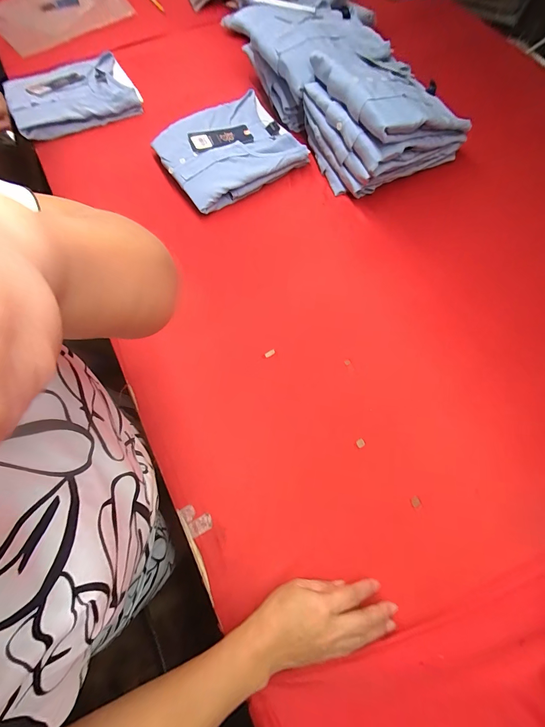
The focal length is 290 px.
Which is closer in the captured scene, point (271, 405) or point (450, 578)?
point (450, 578)

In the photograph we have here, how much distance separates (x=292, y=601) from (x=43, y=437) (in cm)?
30.1

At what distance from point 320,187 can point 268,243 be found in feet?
0.554

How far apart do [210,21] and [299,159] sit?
62.5 cm

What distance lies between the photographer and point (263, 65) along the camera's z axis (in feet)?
1.908

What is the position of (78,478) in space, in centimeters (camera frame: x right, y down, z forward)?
(-14.5, 8.6, 21.8)

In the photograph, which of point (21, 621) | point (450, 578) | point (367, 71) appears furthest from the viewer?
point (367, 71)

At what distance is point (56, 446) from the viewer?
0.207 metres

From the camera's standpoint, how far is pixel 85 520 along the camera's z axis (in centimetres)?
20.5

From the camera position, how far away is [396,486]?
442 mm

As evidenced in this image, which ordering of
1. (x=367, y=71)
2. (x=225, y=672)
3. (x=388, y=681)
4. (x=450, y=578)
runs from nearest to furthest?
(x=225, y=672)
(x=388, y=681)
(x=450, y=578)
(x=367, y=71)

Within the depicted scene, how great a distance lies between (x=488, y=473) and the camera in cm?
41.3

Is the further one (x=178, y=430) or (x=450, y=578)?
(x=178, y=430)

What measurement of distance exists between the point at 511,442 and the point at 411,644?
0.971 feet

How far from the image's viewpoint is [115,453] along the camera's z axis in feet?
0.849

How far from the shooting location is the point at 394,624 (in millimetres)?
338

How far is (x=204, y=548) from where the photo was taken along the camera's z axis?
377 mm

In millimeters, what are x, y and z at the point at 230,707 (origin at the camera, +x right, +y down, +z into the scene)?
(-39, 321, 273)

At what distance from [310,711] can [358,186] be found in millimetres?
753

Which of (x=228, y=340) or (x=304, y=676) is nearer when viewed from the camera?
(x=304, y=676)

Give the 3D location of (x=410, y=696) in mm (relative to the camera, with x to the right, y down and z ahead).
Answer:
(150, 362, 318)

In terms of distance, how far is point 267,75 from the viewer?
59.4 centimetres

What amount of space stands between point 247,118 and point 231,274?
35.5cm
